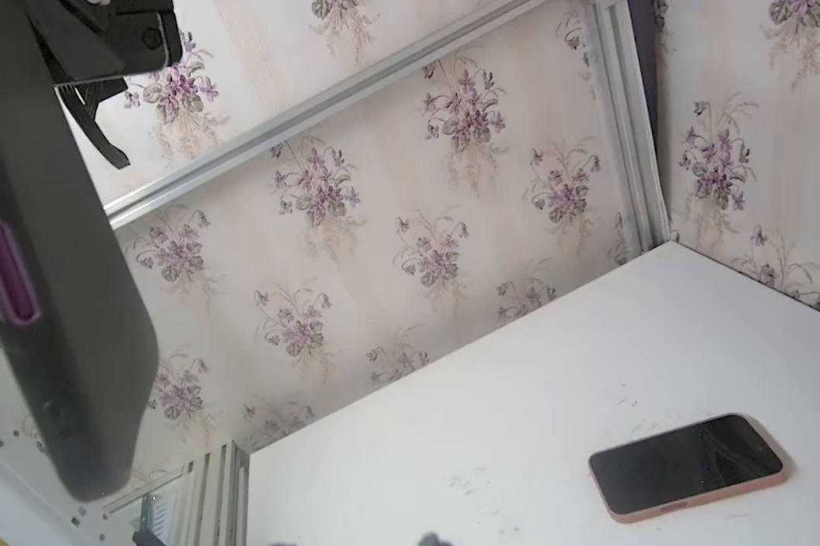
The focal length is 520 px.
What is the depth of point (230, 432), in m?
0.84
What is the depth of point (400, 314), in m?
0.83
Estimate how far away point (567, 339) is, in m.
0.70
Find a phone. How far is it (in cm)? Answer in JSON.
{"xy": [697, 463], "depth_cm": 47.9}
